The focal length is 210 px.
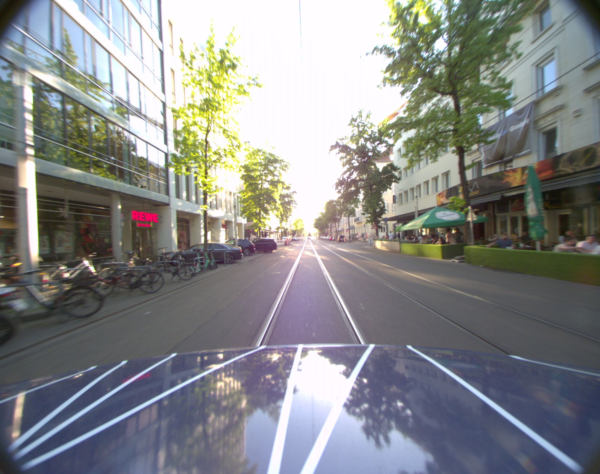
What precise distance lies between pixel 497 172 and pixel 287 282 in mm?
16845

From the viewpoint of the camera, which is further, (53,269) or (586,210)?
(586,210)

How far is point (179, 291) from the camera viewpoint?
303 inches

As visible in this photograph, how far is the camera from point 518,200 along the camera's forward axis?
13054 mm

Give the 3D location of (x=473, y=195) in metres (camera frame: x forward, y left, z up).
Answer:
(13.82, -11.27, 2.89)

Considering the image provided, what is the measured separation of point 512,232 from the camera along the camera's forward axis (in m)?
15.0

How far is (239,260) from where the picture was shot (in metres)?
14.8

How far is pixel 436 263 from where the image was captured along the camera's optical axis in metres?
11.8

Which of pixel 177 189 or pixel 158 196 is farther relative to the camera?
pixel 177 189

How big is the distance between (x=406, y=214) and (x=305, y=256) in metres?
13.1

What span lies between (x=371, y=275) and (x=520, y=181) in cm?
956

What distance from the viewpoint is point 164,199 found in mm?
14126

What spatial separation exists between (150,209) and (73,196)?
14.5ft

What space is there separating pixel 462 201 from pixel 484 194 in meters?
3.27

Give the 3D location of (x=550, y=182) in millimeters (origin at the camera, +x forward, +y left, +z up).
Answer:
(9397, -11116, 2534)

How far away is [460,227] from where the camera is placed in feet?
52.2

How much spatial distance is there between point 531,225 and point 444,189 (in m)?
13.0

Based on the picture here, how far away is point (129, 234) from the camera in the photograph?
15.2 metres

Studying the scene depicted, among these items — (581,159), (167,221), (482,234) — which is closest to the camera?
(581,159)

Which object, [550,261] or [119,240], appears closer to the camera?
[550,261]

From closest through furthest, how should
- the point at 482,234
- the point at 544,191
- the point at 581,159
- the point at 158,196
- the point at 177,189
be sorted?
1. the point at 581,159
2. the point at 544,191
3. the point at 158,196
4. the point at 177,189
5. the point at 482,234

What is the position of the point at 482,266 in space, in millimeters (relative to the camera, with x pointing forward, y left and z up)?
(9510, -8161, -1201)

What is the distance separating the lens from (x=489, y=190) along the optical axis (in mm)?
12571
